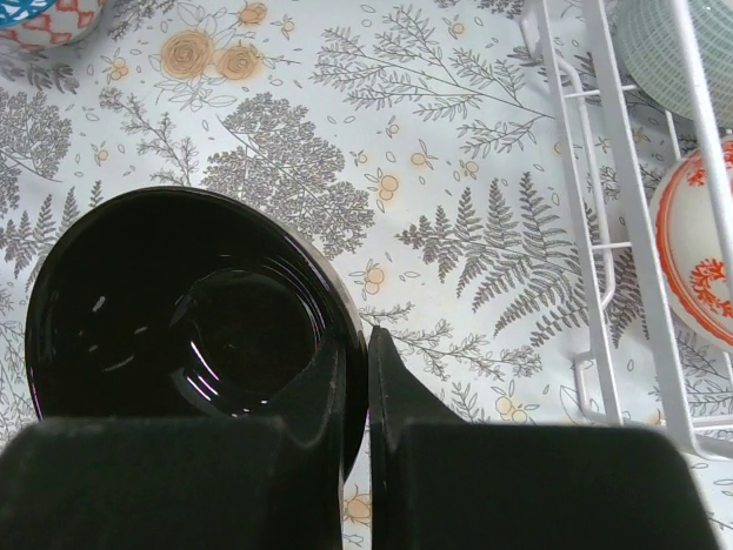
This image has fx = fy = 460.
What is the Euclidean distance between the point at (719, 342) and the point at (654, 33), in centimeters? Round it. about 15 cm
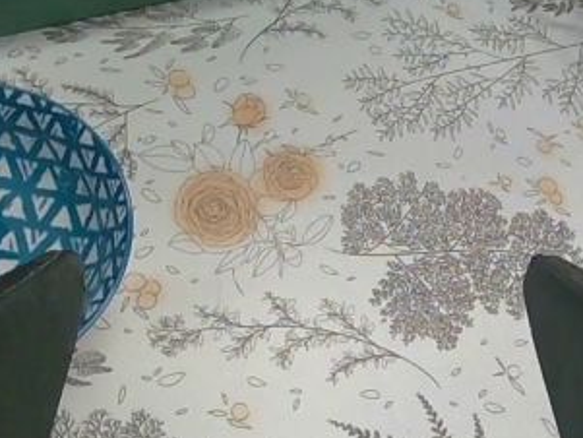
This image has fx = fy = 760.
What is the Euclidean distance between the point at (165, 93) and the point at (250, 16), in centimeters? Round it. about 7 cm
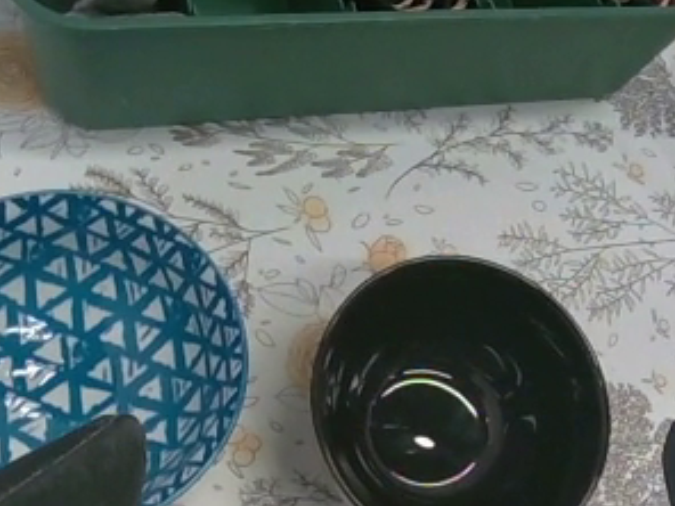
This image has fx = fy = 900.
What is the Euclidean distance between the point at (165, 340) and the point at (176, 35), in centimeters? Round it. about 11 cm
